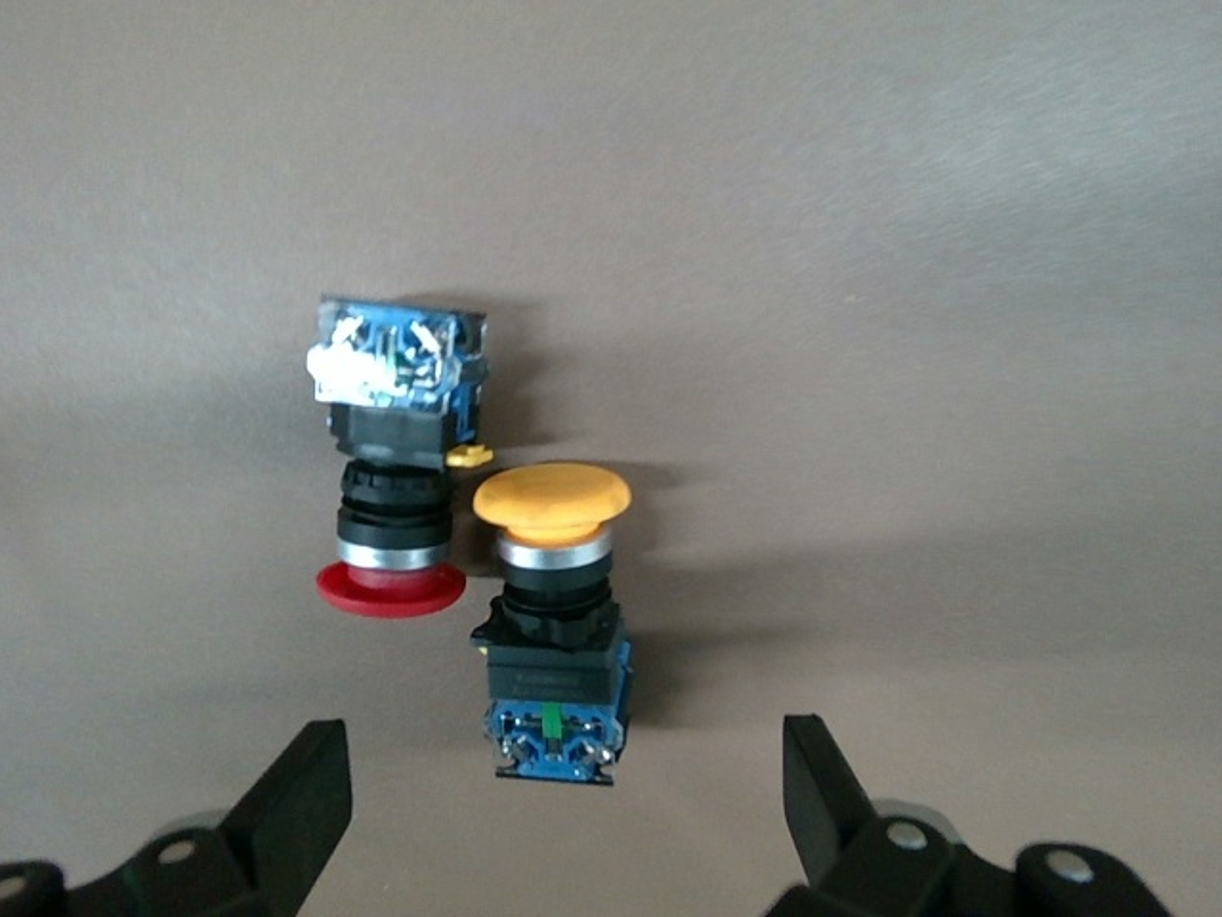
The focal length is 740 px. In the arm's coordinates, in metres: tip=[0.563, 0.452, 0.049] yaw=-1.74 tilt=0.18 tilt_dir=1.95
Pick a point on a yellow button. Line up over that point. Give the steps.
Yellow button: at (554, 505)
Where the gripper would land: (585, 681)
Gap right in the image ~ -0.006 m
Gap up in the image ~ 0.046 m
Image right, in the arm's axes = (cos(yaw), sin(yaw)) = (cos(-1.74), sin(-1.74)) = (-0.168, -0.986)
Image up, in the arm's axes = (-sin(yaw), cos(yaw)) = (0.986, -0.168)
Move = gap right * image right + gap up * image up = -0.006 * (-0.168, -0.986) + 0.046 * (0.986, -0.168) = (0.046, -0.002) m
New position = tip + move = (0.563, 0.452) + (0.046, -0.002) = (0.609, 0.450) m
Length of the move = sqrt(0.046**2 + (-0.002)**2) = 0.046 m
Lined up already (within 0.02 m)? 0.046 >= 0.02, so no
